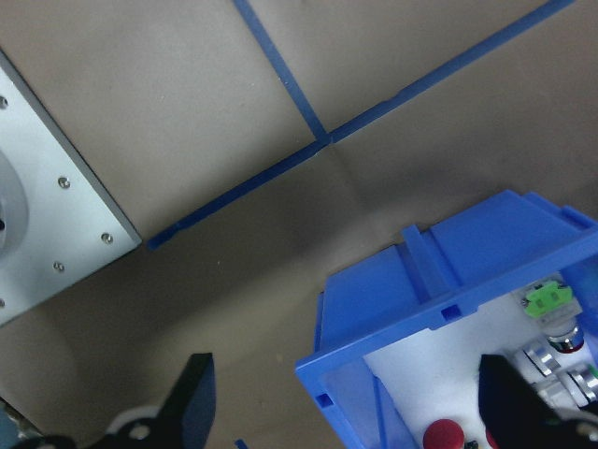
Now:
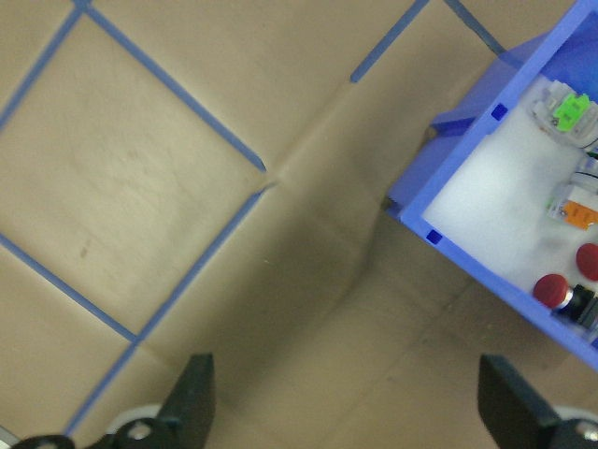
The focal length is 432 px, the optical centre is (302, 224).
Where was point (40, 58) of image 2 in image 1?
out of view
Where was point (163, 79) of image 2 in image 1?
out of view
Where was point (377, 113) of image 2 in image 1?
out of view
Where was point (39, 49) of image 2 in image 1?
out of view
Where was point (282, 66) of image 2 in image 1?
out of view
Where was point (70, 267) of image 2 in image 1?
[292, 38]
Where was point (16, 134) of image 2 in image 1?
out of view
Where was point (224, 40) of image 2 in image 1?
out of view
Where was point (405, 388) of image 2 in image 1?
out of view
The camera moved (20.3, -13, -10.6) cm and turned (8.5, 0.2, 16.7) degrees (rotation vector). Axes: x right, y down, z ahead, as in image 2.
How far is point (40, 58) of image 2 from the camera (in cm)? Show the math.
In image 1: out of view, so can't triangulate
Estimated depth ≈ 41.7 cm
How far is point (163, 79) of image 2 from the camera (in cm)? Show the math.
In image 1: out of view, so can't triangulate
Estimated depth ≈ 42.1 cm
